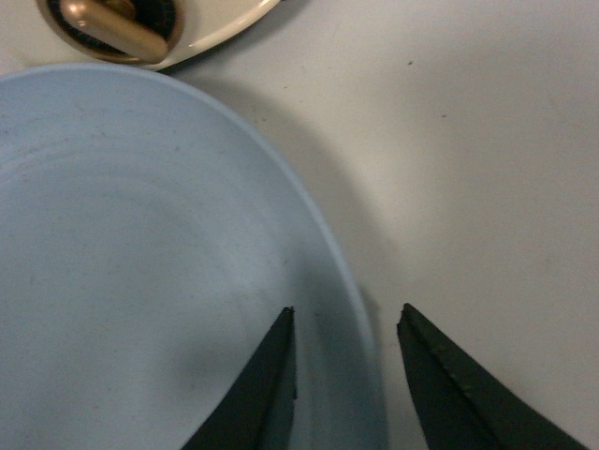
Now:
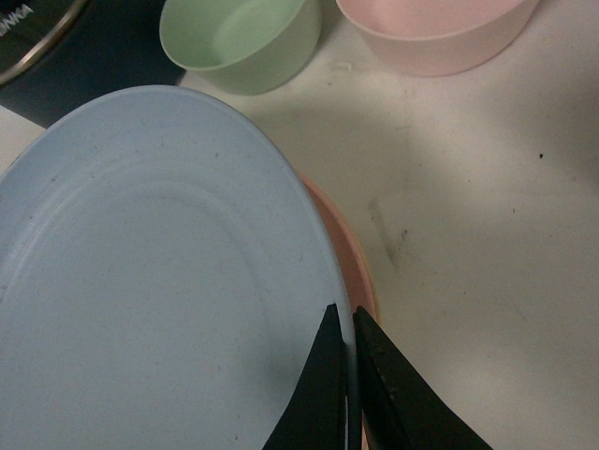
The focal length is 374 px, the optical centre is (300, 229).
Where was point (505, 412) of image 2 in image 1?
out of view
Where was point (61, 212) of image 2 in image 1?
out of view
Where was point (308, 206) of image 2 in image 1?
moved
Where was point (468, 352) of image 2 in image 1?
out of view
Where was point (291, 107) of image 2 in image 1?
out of view
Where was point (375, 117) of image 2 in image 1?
out of view
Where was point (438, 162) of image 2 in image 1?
out of view
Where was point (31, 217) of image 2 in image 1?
out of view
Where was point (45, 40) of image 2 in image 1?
out of view
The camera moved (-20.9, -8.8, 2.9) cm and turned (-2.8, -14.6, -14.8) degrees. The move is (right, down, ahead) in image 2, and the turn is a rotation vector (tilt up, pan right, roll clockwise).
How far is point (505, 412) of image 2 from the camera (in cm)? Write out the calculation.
In image 1: out of view, so can't triangulate
Depth ≈ 15.9 cm
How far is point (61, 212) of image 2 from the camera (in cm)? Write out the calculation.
In image 1: out of view, so can't triangulate
Depth ≈ 18.1 cm
